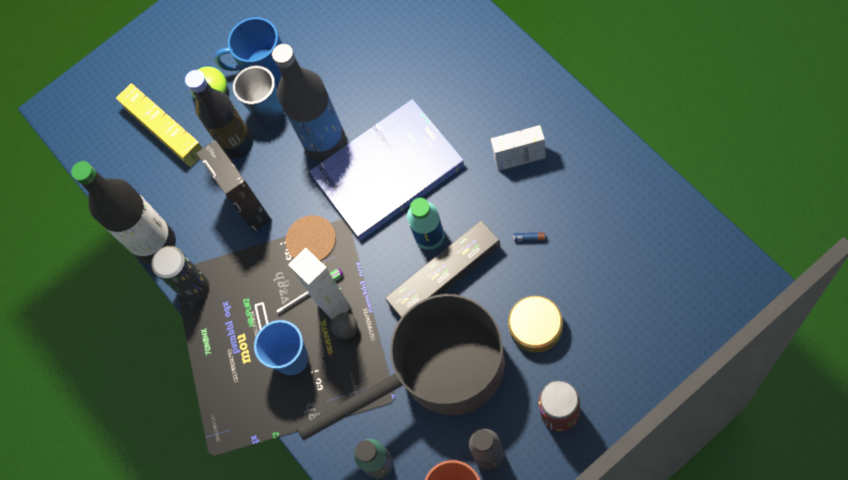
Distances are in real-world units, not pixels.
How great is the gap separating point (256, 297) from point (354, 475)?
0.341 m

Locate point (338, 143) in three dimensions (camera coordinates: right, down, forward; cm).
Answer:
(-14.5, -16.4, 185.9)

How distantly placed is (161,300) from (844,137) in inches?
68.91

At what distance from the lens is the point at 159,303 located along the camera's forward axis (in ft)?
9.081

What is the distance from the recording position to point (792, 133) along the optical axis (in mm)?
2714

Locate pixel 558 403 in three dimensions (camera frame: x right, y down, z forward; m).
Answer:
(0.196, 0.238, 1.592)

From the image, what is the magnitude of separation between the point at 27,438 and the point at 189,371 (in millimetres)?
429

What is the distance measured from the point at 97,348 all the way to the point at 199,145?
104.9cm

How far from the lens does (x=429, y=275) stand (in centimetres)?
175.2

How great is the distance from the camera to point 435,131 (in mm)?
1854

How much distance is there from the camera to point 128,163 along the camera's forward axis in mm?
1936

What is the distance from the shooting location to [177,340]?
8.943 ft

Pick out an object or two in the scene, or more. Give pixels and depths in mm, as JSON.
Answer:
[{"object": "cup", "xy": [281, 347], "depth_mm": 1766}, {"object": "bottle", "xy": [124, 213], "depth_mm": 1684}]

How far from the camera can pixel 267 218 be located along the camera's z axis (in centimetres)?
184.6

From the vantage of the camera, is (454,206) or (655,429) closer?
(655,429)

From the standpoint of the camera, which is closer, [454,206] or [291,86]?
[291,86]

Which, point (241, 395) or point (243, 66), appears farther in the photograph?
point (243, 66)

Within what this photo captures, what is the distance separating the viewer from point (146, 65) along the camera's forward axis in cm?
200.5
